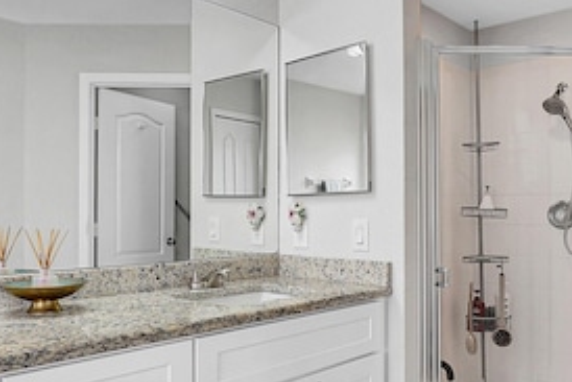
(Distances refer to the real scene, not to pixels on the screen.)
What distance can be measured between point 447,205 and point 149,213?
115 cm

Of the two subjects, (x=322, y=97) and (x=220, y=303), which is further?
(x=322, y=97)

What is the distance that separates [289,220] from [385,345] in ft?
2.13

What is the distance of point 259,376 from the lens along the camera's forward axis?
1627 millimetres

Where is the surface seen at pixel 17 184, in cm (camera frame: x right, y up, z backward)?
(-81, 2, -175)

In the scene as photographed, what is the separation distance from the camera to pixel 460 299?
2.45 metres

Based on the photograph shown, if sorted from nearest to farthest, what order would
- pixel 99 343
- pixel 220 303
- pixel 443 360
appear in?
pixel 99 343
pixel 220 303
pixel 443 360

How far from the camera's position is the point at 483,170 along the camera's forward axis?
8.11 ft

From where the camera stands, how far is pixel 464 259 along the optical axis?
2.46 metres

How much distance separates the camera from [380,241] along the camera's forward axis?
2149 mm

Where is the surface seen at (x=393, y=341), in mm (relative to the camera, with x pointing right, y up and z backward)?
(386, -546, -2115)

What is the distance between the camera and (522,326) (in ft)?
8.56

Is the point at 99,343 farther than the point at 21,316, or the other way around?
the point at 21,316

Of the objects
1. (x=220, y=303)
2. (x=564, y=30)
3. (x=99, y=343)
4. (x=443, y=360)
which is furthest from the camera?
(x=564, y=30)

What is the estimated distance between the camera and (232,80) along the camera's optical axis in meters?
2.39

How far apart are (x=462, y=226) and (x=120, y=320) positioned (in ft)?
4.87

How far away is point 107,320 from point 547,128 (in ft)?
6.40

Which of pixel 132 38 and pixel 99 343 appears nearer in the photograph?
pixel 99 343

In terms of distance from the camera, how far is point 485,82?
2.45 m

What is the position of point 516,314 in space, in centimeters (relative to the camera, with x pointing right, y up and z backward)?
(101, -55, -259)

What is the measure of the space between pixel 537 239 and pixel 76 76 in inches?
77.7

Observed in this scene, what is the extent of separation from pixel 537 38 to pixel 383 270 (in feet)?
7.93

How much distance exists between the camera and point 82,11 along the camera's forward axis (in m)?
1.91
